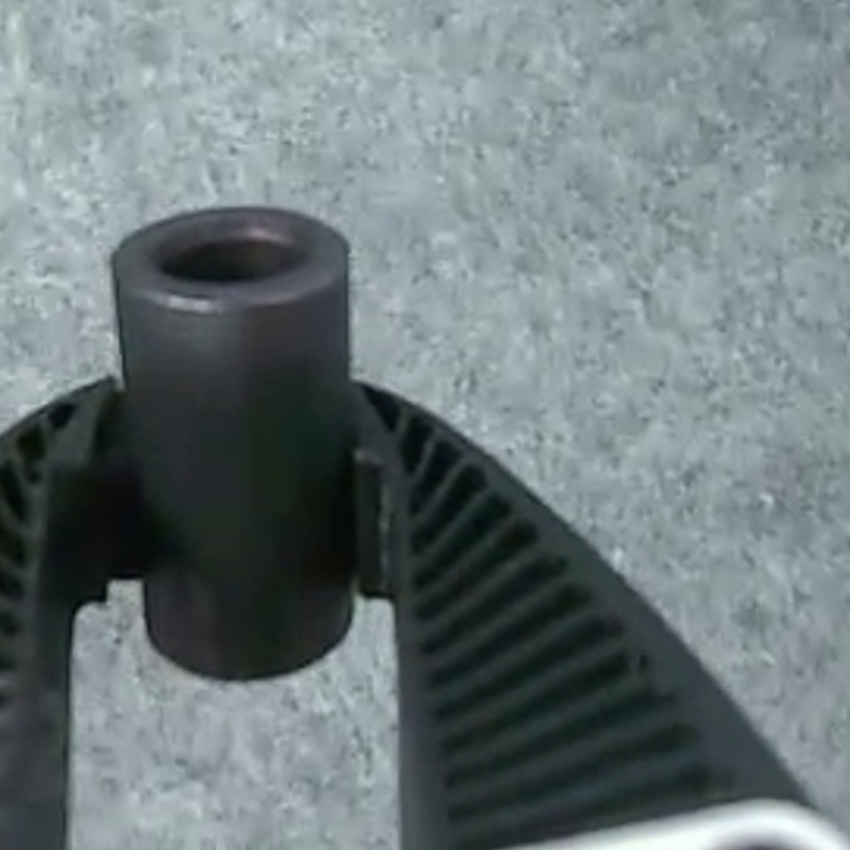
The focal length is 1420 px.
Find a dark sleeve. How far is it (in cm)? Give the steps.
Location: (230, 384)
Edges: (129, 449), (352, 438)
Span in pixels = √((352 − 129)² + (449 − 438)²) = 223 px
Physical span ≈ 2.0 cm
Depth = focal length × physical span ÷ span in pixels = 1420 × 2.0 ÷ 223 = 12.7 cm
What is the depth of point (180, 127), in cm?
28.1
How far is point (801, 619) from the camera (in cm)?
26.0
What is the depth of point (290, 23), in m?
0.28
